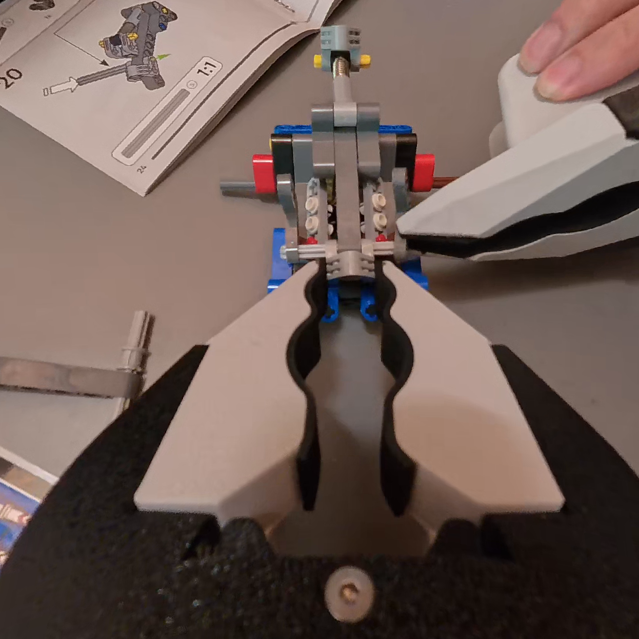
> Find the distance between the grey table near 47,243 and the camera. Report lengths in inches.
Somewhere near 6.2 inches.
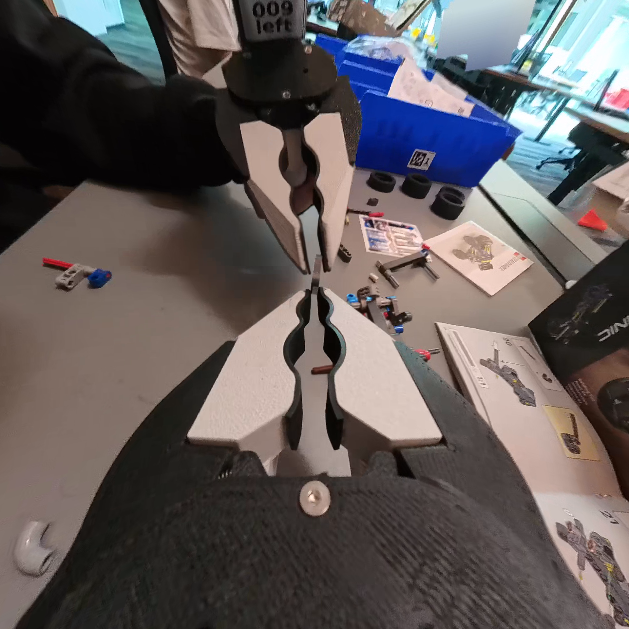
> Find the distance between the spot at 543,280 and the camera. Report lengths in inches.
Somewhere near 13.7 inches.
